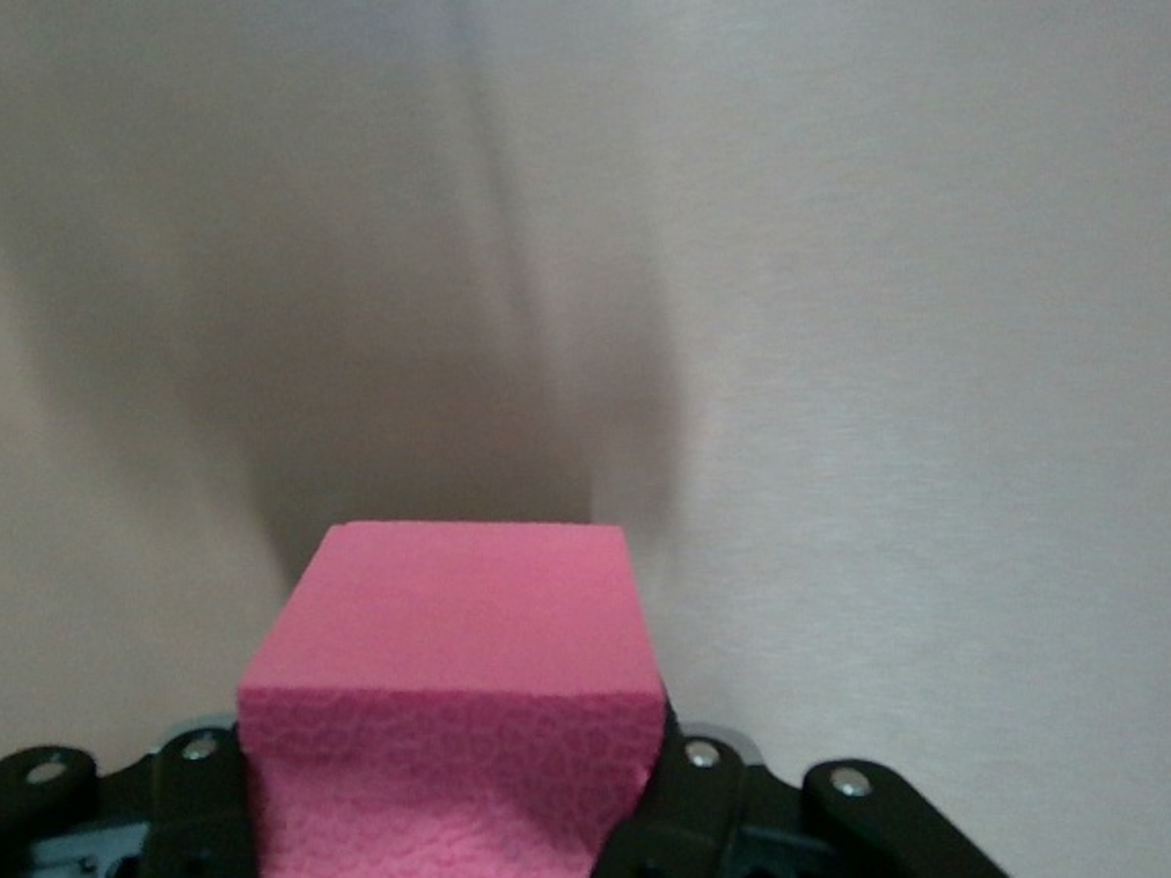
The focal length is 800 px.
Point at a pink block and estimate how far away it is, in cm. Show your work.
Pixel: (455, 700)
Opposite edges: (238, 704), (664, 704)
Size in the image = 664 - 238 = 426 px
True size ~ 6.0 cm
Distance = focal length * true size / size in the image = 800 * 6.0 / 426 = 11.3 cm
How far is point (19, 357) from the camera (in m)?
0.187
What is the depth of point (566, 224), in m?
0.167
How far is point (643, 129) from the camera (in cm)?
16.2
